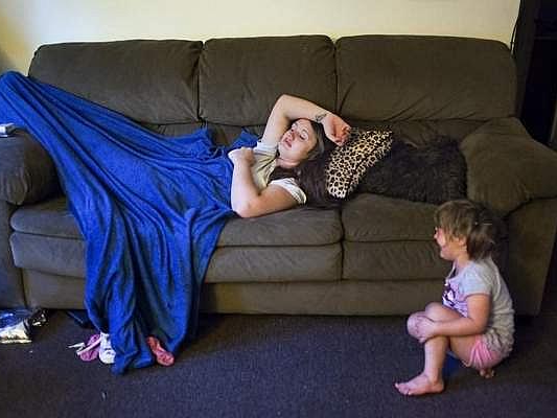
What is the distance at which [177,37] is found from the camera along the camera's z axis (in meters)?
2.64

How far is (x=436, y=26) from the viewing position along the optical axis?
8.44 feet

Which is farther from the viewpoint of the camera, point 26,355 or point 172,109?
point 172,109

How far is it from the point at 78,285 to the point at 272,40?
1.31m

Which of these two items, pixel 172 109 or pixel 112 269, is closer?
pixel 112 269

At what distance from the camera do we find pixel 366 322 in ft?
6.58

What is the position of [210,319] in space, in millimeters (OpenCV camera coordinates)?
(-253, 410, 2032)

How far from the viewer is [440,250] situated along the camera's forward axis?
1.80 meters

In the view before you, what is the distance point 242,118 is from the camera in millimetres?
2344

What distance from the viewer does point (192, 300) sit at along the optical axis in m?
1.85

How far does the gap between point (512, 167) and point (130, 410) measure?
1.42 metres

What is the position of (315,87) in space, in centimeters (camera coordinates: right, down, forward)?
(15, -51, 231)

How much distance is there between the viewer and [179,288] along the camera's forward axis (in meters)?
1.83

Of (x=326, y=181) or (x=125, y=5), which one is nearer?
(x=326, y=181)

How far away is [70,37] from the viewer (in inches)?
105

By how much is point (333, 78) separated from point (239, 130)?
18.1 inches

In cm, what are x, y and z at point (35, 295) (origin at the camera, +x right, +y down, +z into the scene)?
(-91, 32, 203)

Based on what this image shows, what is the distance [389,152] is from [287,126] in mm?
418

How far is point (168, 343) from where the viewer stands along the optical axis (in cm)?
183

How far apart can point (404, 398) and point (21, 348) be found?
1.30m

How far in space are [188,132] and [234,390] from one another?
1.16 m
